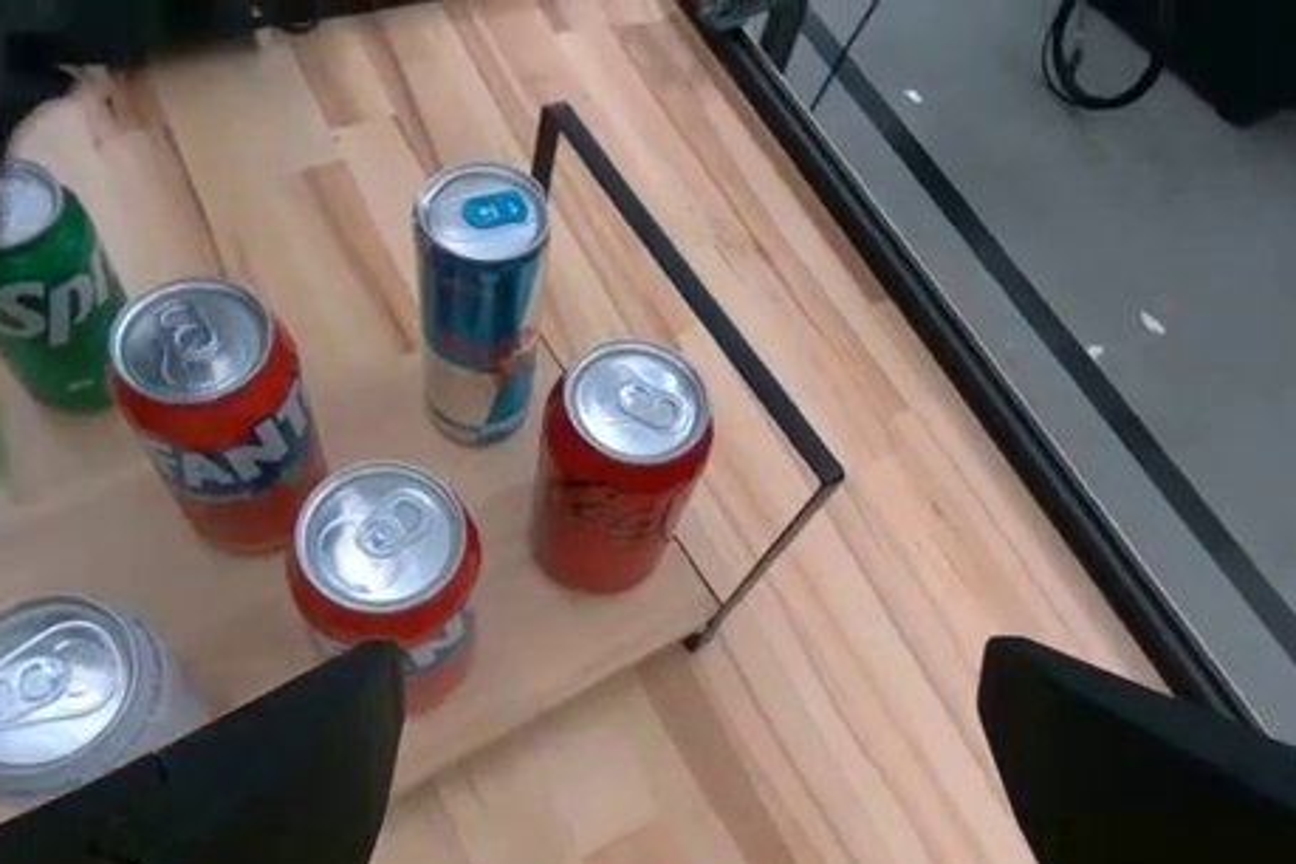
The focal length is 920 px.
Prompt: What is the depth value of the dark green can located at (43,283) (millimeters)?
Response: 396 mm

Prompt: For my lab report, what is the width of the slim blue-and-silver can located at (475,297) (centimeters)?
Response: 4.8 cm

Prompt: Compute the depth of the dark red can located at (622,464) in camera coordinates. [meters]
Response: 0.330 m

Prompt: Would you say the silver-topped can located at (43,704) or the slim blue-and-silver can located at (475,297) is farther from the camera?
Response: The slim blue-and-silver can

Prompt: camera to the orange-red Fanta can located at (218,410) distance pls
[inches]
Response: 12.5 in

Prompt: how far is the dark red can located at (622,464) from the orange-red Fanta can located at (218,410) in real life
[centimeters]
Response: 14.2 cm

